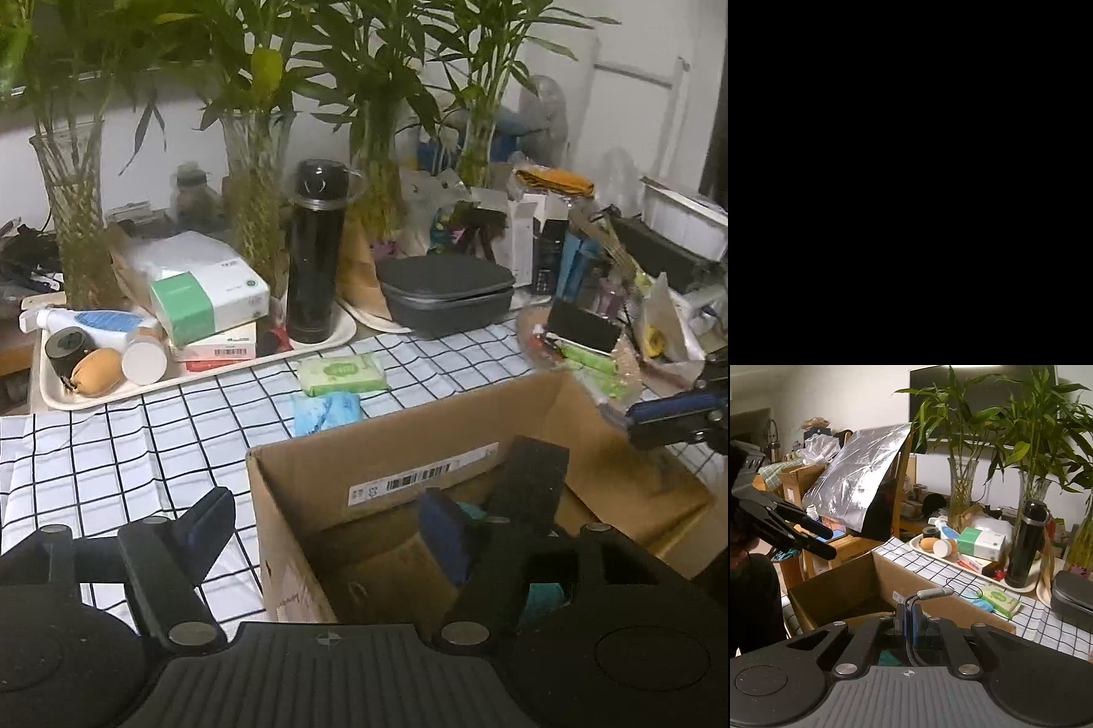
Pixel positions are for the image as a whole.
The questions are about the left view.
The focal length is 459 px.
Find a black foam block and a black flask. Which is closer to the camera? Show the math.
Black foam block: pixel (532, 472), depth: about 27.6 cm
Black flask: pixel (315, 252), depth: about 55.2 cm
Comparison: 27.6 < 55.2
Closer: black foam block
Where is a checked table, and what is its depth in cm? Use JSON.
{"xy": [114, 436], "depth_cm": 46.1}
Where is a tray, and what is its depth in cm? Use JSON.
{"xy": [177, 379], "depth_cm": 52.1}
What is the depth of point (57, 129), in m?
0.429
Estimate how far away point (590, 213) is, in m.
0.836
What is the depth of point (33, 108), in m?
0.395
